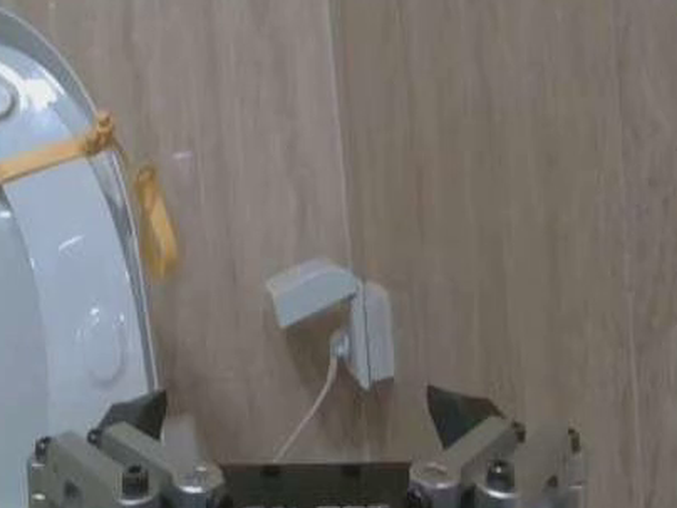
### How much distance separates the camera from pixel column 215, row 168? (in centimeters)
73.4

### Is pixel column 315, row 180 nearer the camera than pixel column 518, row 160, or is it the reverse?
pixel column 518, row 160

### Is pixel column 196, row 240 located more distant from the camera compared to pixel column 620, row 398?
yes

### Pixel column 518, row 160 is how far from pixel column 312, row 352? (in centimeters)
40.3

